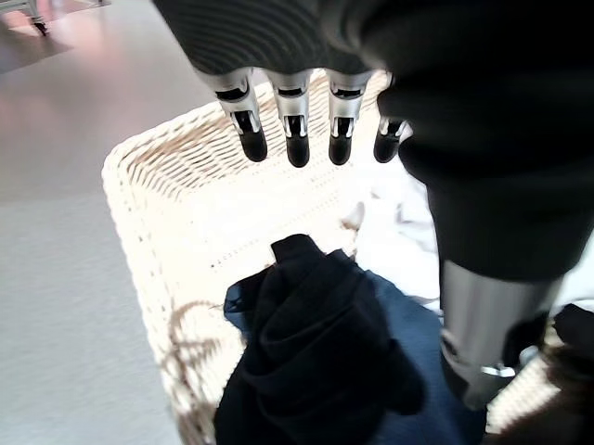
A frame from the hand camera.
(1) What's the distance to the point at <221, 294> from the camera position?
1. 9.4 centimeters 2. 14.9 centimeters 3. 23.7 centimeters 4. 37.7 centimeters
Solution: 3
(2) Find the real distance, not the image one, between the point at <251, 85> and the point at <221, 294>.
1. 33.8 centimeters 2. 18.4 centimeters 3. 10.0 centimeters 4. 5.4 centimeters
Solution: 2
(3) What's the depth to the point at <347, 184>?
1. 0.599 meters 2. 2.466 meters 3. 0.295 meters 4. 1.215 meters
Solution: 3
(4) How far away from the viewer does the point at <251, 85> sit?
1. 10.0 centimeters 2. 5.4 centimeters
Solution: 1
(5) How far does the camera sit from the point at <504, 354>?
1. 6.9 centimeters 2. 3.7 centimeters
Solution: 1
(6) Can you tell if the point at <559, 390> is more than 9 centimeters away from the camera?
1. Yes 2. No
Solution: 1
